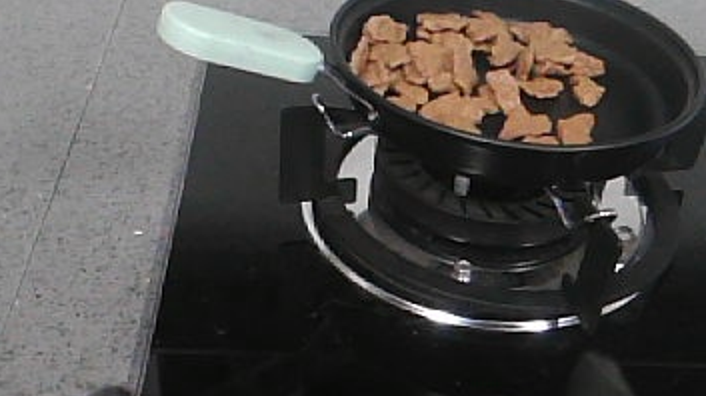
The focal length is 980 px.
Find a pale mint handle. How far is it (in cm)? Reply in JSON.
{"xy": [221, 37], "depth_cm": 35.4}
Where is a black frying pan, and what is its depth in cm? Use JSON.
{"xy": [657, 87], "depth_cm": 45.1}
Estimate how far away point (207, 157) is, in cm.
50.4
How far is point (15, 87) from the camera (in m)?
0.544
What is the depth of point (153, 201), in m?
0.475
